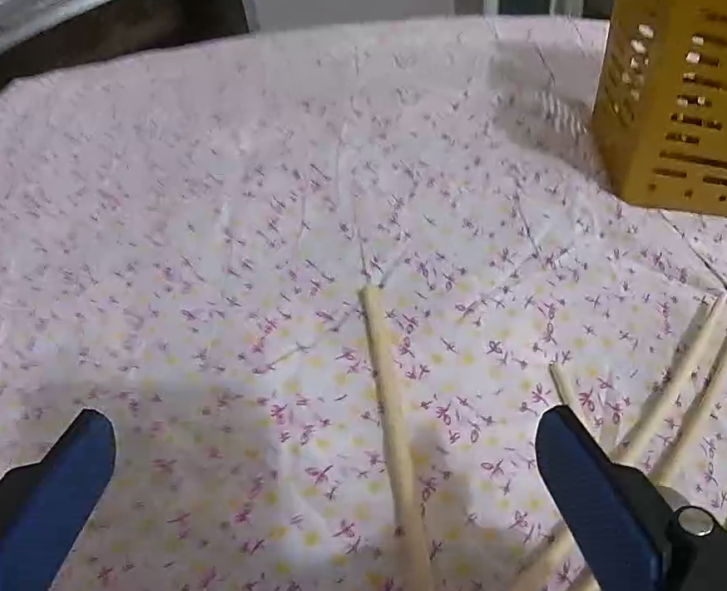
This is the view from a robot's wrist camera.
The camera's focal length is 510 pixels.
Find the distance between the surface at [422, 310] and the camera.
About 20.0 cm from the camera.
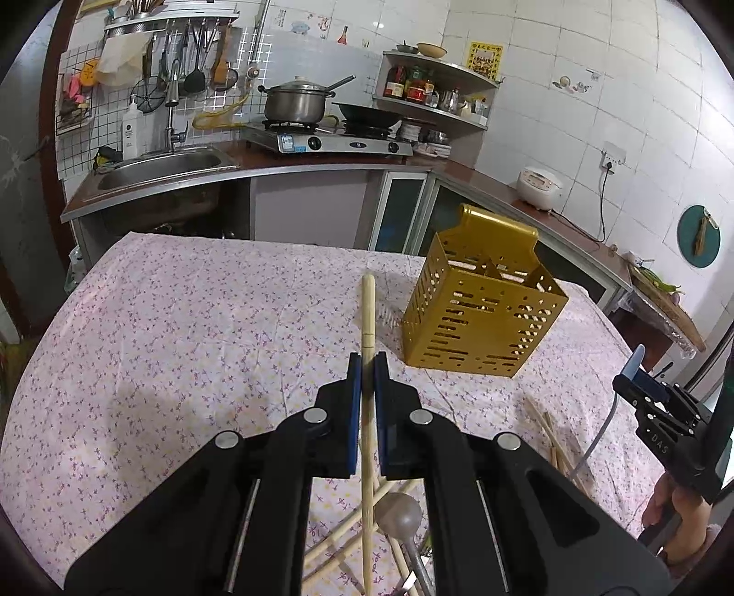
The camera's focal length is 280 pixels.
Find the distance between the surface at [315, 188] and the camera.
About 101.9 cm from the camera.
